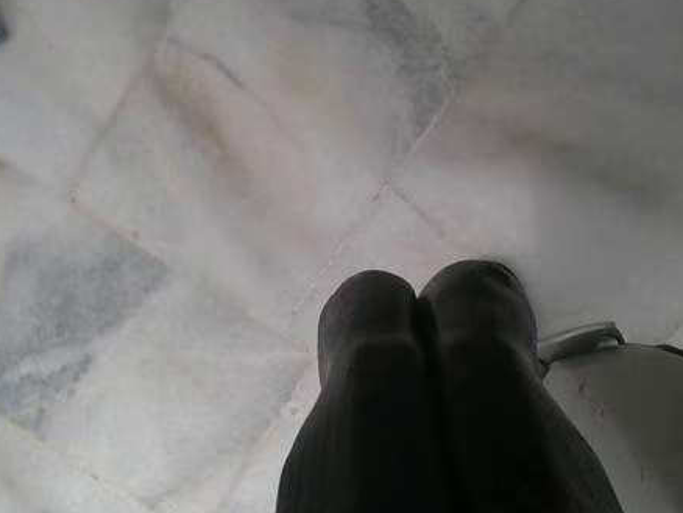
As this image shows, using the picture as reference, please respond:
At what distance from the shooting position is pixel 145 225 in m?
0.67

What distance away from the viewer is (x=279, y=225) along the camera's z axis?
25.48 inches

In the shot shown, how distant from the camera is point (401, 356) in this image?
7.3cm

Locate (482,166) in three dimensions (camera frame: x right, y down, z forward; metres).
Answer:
(0.136, -0.087, 0.613)

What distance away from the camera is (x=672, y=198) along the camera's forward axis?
586 mm

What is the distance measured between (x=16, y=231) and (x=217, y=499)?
35.5 cm

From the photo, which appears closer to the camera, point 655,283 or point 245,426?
point 655,283

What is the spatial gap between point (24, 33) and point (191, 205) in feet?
0.81

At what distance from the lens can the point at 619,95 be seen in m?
0.59

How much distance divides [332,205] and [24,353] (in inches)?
14.69

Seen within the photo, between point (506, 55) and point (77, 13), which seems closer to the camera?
point (506, 55)

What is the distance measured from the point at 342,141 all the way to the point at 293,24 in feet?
0.41

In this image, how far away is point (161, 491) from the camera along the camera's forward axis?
694mm

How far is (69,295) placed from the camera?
0.69 m

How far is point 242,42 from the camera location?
2.123 feet

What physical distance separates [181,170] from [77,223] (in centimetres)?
12.7

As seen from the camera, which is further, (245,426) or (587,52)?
(245,426)

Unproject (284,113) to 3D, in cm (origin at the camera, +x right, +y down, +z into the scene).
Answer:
(-5.6, -14.2, 64.2)

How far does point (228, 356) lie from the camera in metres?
0.67

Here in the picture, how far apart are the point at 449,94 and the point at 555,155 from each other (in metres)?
0.12

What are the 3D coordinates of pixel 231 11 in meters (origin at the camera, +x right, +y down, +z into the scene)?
(-0.108, -0.243, 0.648)
